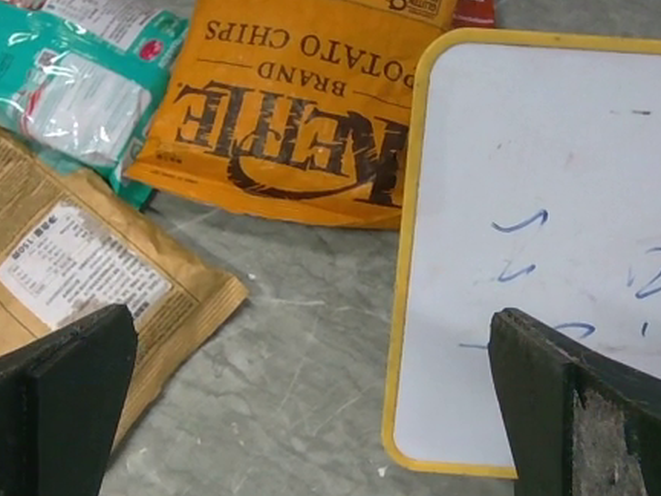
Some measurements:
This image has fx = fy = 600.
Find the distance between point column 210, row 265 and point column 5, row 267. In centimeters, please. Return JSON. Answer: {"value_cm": 11.7}
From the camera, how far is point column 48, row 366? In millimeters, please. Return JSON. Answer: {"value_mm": 101}
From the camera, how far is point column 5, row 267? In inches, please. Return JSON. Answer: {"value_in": 13.5}
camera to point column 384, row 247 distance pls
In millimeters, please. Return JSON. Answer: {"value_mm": 367}
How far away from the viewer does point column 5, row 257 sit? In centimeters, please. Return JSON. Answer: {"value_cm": 34.6}
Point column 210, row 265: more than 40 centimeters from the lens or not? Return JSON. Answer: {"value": false}
